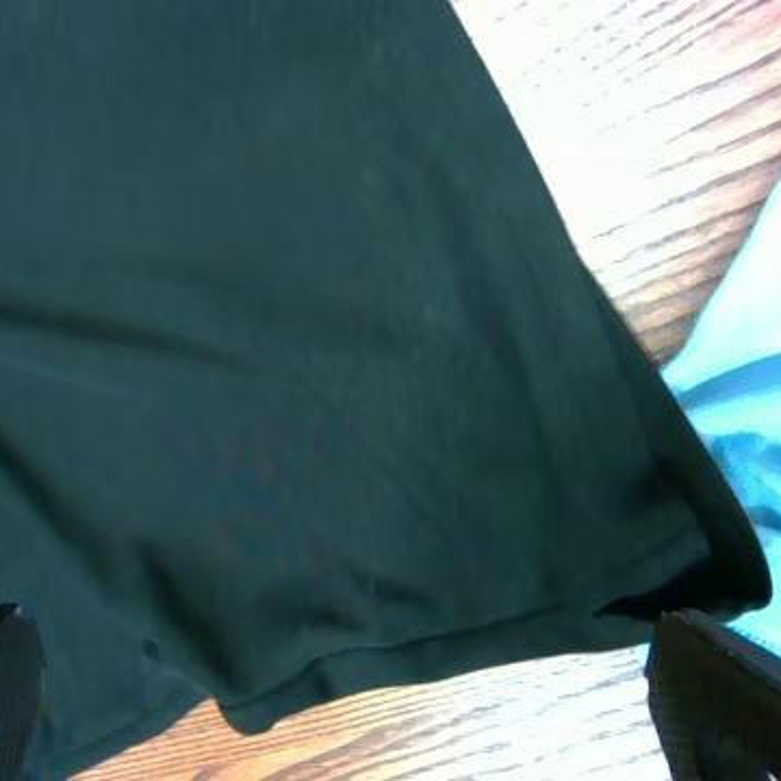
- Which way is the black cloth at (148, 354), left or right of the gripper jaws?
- Left.
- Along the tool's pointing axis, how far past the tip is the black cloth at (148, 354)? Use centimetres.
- 17.9 cm.
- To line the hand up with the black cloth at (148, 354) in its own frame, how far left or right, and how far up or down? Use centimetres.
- Left: 7.6 cm, down: 3.0 cm.
